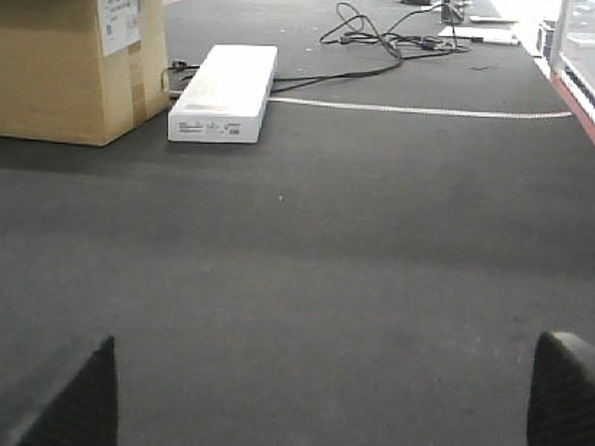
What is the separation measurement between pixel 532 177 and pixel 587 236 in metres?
0.193

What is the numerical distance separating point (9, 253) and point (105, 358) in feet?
2.318

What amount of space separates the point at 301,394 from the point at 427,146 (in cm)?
65.3

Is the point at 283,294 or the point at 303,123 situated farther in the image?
the point at 303,123

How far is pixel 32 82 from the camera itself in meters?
1.064

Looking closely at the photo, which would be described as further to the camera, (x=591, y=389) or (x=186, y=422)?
(x=186, y=422)

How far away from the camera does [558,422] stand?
3.97 inches

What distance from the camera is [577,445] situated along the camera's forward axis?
94 mm

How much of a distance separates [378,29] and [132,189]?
4.681 feet

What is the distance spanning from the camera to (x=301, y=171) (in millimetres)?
1002

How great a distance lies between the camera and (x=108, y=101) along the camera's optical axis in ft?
3.514

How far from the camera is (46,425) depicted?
0.090m

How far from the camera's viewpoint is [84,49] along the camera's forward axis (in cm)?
102.4

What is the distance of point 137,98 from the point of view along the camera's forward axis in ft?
3.805

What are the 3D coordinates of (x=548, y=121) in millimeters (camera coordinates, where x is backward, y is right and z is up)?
(-1245, 444, 180)

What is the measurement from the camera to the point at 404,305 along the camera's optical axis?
0.673 m

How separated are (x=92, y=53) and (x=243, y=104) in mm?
245

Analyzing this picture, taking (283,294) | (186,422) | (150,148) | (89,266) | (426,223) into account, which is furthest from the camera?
(150,148)

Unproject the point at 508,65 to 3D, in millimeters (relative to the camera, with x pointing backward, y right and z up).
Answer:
(-1693, 507, 379)

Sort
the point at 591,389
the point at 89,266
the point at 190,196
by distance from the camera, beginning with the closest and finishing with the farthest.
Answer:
the point at 591,389
the point at 89,266
the point at 190,196

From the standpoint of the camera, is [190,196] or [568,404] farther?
[190,196]

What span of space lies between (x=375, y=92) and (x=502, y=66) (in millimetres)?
435

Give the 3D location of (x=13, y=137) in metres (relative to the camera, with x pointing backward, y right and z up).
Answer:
(-1.115, -0.435, 0.132)
